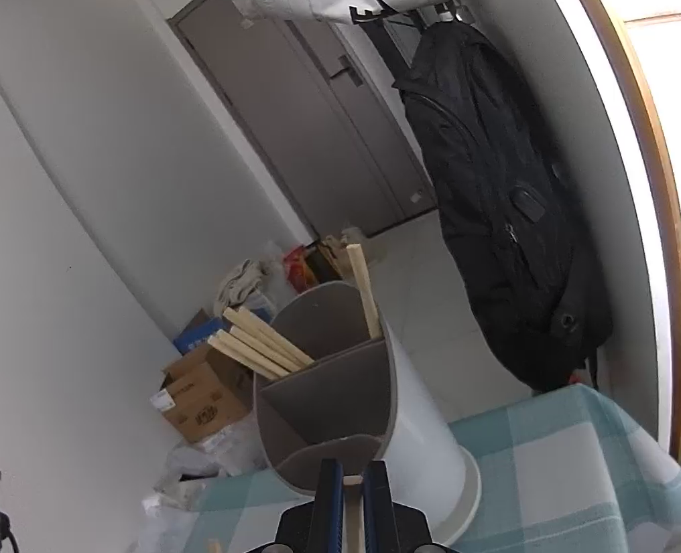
Find the distance between point (213, 225) and the camera. Tell me briefly.
Looks like 2.00 m.
Straight-line distance, point (126, 139) to point (30, 353)? Tell me briefly.
Around 1.12 m, point to point.
what's the real distance point (213, 225) to point (265, 82)
Tell me briefly.
Somewhere around 1.03 m.
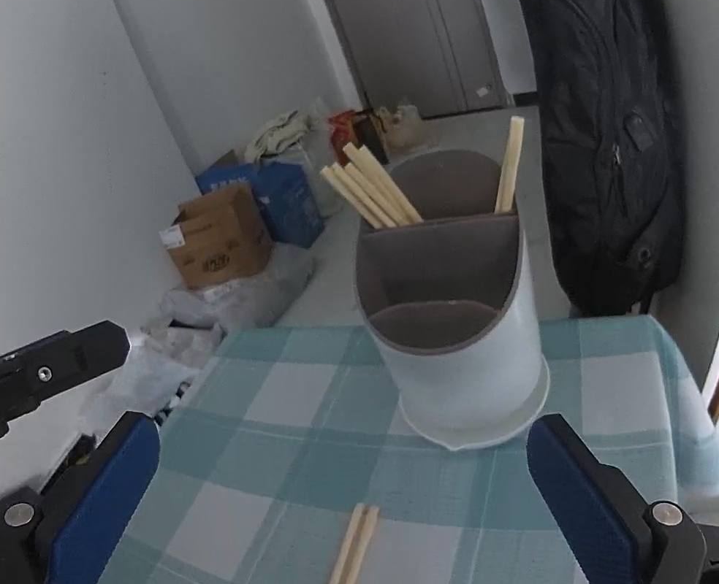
Find the distance between point (313, 406) and the camera. Tell me briefly.
Looks like 0.38 m.
Straight-line distance, point (345, 429) to point (352, 436)? Tell me briefly.
Around 0.01 m, point to point.
what's the real distance point (313, 406) to point (195, 426)
Tell me briefly.
Somewhere around 0.12 m.
